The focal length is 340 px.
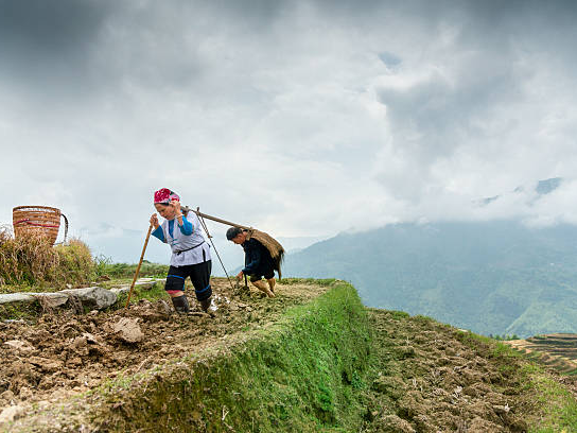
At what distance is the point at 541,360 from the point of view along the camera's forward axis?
299 inches

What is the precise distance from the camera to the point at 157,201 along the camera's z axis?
4.96 meters

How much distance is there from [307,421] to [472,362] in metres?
4.61

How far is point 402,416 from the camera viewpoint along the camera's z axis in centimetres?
457

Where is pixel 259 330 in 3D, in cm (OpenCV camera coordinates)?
(-33, 131, 386)

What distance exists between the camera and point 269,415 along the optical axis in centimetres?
293

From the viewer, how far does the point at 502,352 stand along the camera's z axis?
7.07m

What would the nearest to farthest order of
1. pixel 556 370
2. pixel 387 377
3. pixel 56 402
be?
1. pixel 56 402
2. pixel 387 377
3. pixel 556 370

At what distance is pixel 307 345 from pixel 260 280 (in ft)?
8.78

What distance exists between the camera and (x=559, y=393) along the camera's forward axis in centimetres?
509

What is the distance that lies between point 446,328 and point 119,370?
29.1 ft

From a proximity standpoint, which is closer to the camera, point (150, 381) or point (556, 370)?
point (150, 381)

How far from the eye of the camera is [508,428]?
434 cm

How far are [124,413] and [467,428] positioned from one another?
160 inches

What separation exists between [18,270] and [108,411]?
5.20 m

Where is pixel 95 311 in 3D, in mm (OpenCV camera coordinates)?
(-2641, 1311, 4617)

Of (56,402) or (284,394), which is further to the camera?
(284,394)

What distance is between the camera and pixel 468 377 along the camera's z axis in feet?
19.0

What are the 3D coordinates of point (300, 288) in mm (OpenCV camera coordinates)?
(304, 1812, 8475)

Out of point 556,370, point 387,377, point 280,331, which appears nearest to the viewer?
point 280,331

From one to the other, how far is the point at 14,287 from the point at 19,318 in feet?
5.21

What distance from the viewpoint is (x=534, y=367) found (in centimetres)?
631

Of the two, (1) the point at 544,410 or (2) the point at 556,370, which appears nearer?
(1) the point at 544,410
